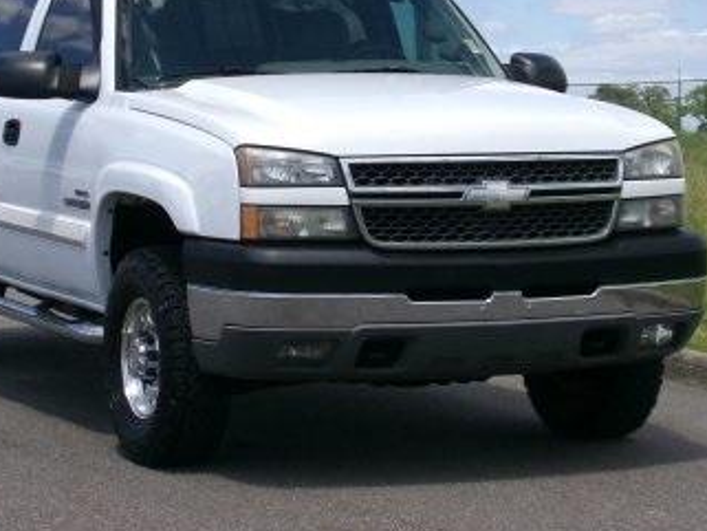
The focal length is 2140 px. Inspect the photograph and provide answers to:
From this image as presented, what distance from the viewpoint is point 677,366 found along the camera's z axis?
1092cm

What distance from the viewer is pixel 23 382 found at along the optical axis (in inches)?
430

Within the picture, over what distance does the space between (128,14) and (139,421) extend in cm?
186

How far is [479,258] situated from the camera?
7.77 meters

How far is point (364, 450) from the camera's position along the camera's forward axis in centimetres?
884

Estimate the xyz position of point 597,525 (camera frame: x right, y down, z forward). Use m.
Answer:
(0.83, 0.88, 7.32)

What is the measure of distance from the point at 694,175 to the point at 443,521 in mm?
16064

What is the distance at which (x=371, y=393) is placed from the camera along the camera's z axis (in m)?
10.5

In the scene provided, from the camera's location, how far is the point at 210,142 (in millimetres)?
7881

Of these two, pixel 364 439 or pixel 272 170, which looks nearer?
pixel 272 170

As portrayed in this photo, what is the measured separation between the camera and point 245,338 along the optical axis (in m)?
7.65

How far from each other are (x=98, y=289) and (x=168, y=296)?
0.95m

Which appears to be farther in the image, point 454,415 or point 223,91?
point 454,415

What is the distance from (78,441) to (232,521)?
1.81 meters

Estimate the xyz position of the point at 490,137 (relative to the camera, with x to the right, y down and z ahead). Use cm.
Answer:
(50, -47, 787)

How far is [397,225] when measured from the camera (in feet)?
25.5

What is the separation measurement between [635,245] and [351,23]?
1.94 meters

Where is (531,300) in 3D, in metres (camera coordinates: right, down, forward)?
(0.65, 0.13, 7.85)

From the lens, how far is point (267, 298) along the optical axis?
7.59 metres

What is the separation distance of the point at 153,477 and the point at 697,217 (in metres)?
12.5
